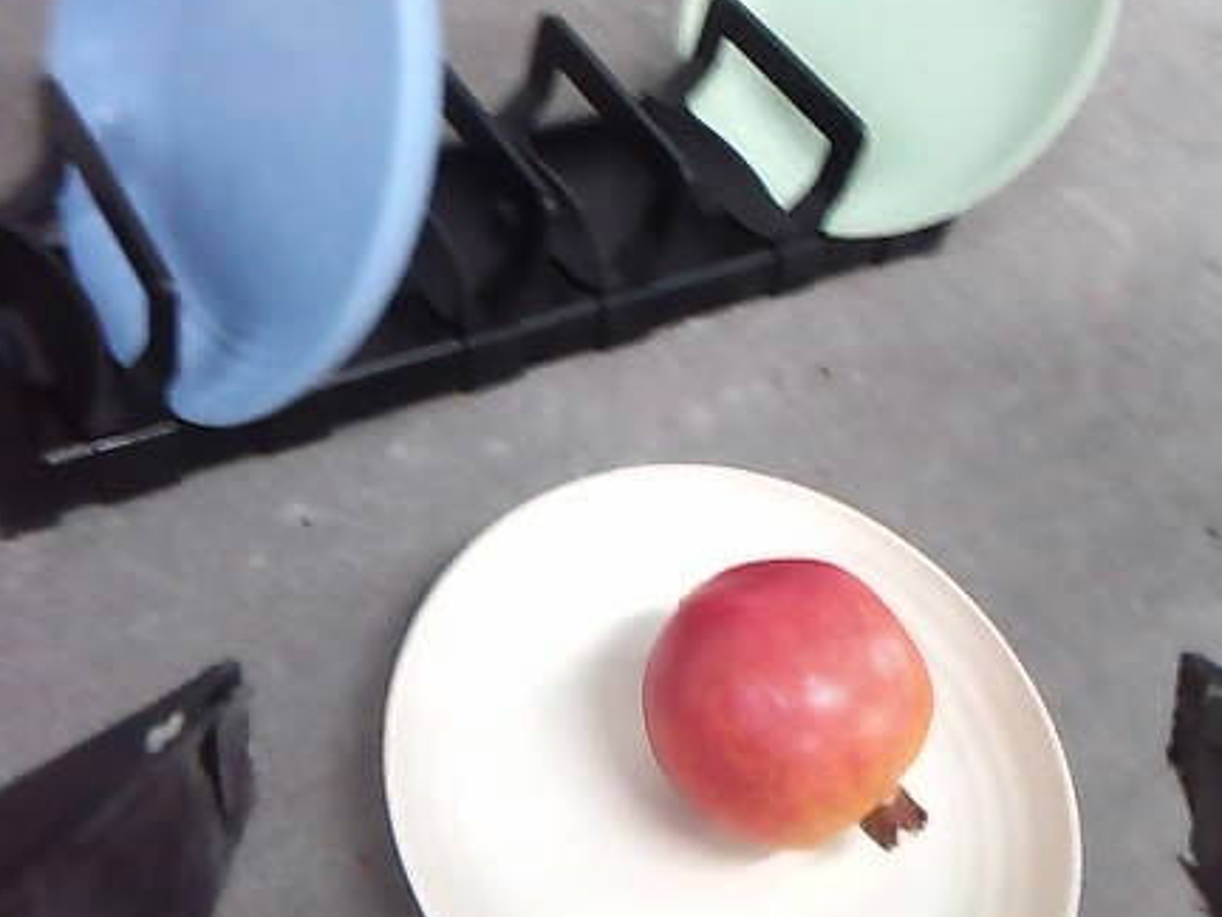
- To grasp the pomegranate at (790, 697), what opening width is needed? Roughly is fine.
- About 8 cm.
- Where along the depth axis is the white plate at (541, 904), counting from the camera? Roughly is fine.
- Roughly 35 cm.
